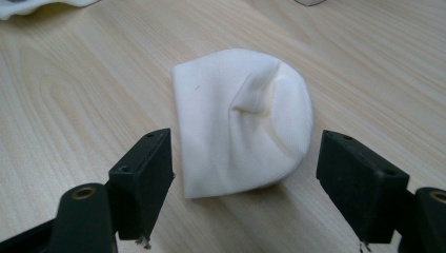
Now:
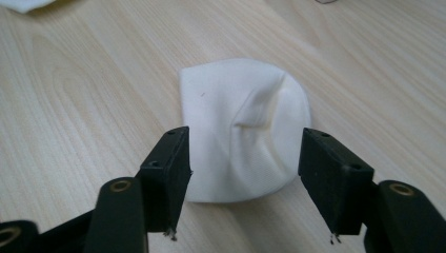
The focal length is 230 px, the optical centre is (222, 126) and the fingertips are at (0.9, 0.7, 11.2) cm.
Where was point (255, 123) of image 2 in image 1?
[254, 108]
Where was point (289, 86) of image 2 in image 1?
[286, 73]
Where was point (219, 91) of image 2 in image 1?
[213, 81]
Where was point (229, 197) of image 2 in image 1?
[233, 187]
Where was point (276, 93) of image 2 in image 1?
[272, 80]
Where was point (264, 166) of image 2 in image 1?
[267, 151]
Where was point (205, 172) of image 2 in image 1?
[204, 163]
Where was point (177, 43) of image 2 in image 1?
[168, 47]
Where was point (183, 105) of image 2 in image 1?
[177, 101]
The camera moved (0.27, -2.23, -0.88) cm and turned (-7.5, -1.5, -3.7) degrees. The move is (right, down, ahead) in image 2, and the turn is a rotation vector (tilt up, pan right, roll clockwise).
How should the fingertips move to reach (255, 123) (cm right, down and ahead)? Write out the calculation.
In image 1: (254, 108)
Lens distortion: small
Without the rotation = (254, 108) rotated by (7.5, 1.5, 3.7) degrees = (263, 79)
Parallax in y = 79 - 123 = -44 px
Pixels from centre = 79 - 126 = -47 px
Depth = (focal length * move down - pixels from centre * move ahead) / parallax = (230 * (-2.23) - (-47) * (-0.88)) / (-44) = (-512.9 - 41.36) / (-44) = -554.26 / (-44) = 12.6 cm
Right of the camera = (x - centre x) * depth / focal length = (255 - 222) * 12.6 / 230 = 1.8 cm
Down from the camera = (y - centre y) * depth / focal length = (123 - 126) * 12.6 / 230 = -0.2 cm
Offset = (right, down, depth) - fingertips = (1.8, -0.2, 12.6) - (0.9, 0.7, 11.2) = (0.9, -0.9, 1.4) cm
Between the fingers? no
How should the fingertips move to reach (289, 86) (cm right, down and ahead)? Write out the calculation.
In image 1: (286, 73)
Lens distortion: small
Without the rotation = (286, 73) rotated by (7.5, 1.5, 3.7) degrees = (300, 44)
Parallax in y = 44 - 86 = -42 px
Pixels from centre = 44 - 126 = -82 px
Depth = (focal length * move down - pixels from centre * move ahead) / parallax = (230 * (-2.23) - (-82) * (-0.88)) / (-42) = (-512.9 - 72.16) / (-42) = -585.06 / (-42) = 13.9 cm
Right of the camera = (x - centre x) * depth / focal length = (289 - 222) * 13.9 / 230 = 4.0 cm
Down from the camera = (y - centre y) * depth / focal length = (86 - 126) * 13.9 / 230 = -2.4 cm
Offset = (right, down, depth) - fingertips = (4.0, -2.4, 13.9) - (0.9, 0.7, 11.2) = (3.1, -3.1, 2.7) cm
Between the fingers? no
